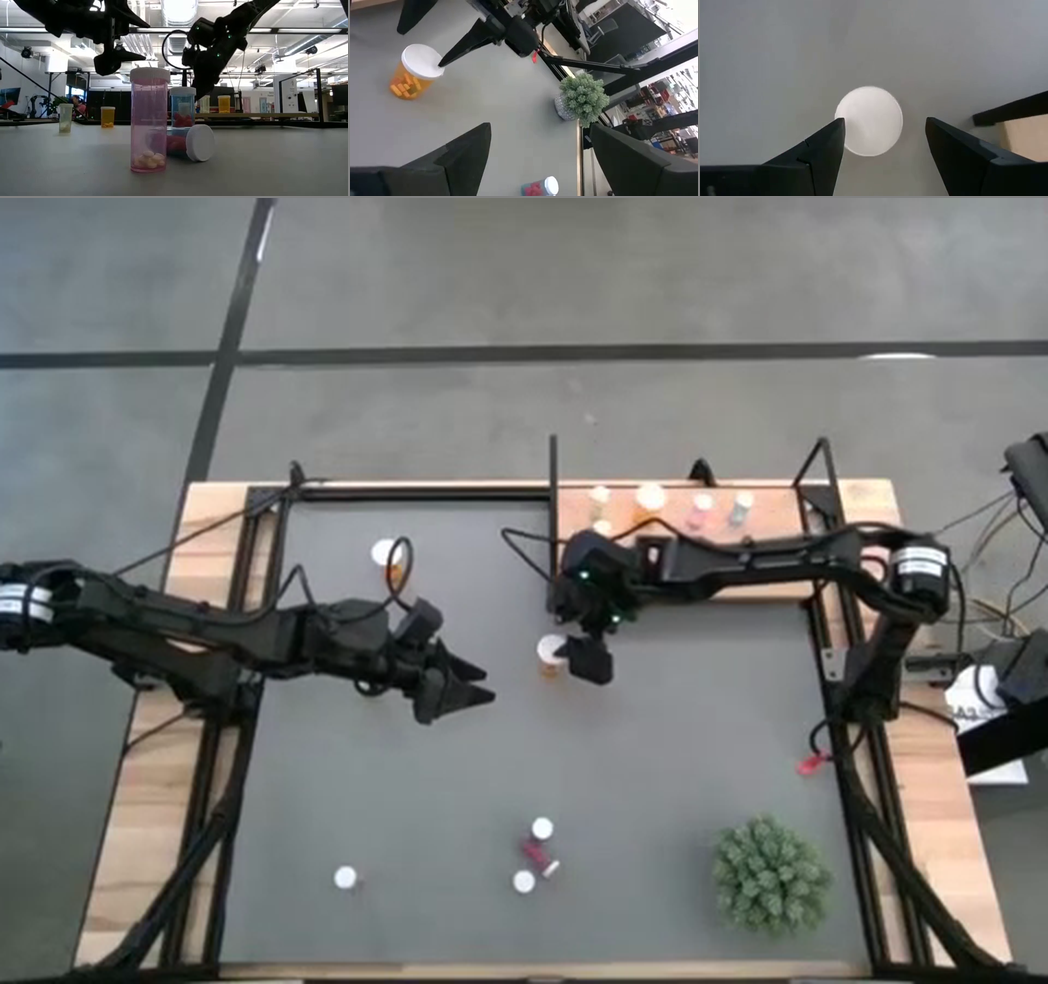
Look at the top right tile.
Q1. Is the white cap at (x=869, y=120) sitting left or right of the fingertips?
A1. Left

